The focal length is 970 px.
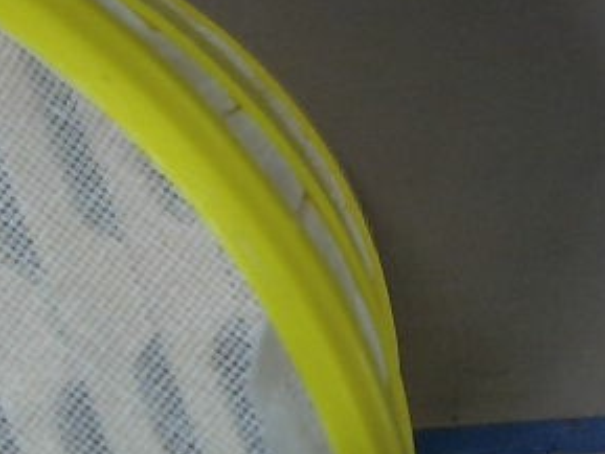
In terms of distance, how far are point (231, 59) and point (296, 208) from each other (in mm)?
87

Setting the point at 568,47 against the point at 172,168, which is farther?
the point at 568,47

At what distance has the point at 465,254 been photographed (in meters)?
0.24

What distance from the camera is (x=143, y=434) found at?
0.555ft

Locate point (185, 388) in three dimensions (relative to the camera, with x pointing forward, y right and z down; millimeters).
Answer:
(153, -18, 25)

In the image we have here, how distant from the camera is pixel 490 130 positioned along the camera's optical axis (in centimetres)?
23.1

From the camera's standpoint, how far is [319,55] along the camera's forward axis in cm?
23.0

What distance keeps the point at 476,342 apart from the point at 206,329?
0.359 ft

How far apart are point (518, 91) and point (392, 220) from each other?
43mm

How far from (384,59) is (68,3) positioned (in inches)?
4.97

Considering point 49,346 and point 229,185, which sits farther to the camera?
point 49,346

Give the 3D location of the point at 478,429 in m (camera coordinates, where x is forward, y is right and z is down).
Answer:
(0.245, 0.044, 0.051)

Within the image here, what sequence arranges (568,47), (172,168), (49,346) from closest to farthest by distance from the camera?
(172,168) → (49,346) → (568,47)

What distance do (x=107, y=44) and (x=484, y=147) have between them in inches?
5.50

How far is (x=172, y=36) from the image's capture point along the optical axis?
0.496 feet

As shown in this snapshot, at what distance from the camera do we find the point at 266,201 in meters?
0.11

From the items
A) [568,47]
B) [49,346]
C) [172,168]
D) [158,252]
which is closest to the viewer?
[172,168]

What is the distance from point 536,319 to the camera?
239 mm

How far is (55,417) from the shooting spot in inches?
6.82

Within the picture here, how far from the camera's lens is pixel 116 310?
0.496ft

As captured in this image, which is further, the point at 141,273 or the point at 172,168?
the point at 141,273

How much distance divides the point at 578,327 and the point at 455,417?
0.04m

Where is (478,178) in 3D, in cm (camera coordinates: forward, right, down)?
(23.3, 4.2, -1.2)
